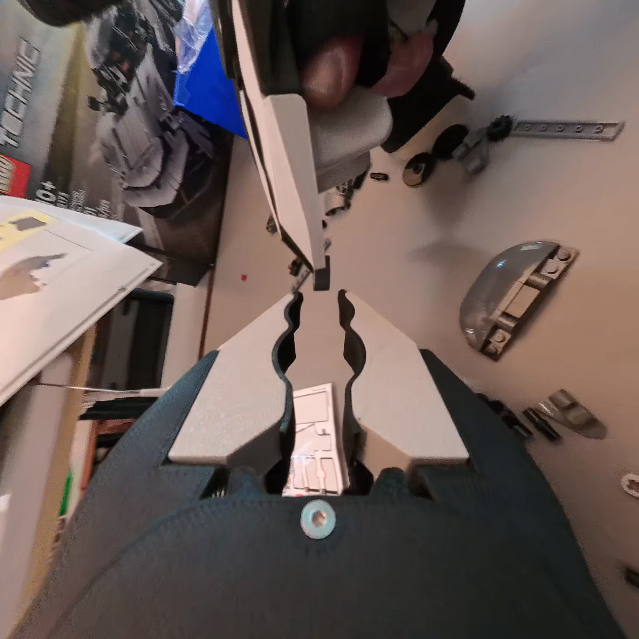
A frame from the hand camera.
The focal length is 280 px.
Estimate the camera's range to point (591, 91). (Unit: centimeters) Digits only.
14.3
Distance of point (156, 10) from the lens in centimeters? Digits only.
39.7
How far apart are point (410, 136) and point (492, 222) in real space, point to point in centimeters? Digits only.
7.9
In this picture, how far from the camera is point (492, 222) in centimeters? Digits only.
16.6
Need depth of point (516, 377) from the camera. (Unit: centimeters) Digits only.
14.4
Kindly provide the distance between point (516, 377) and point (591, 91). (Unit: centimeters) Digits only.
14.9
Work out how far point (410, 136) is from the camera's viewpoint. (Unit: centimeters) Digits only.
18.8
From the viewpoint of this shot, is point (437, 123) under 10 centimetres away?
No
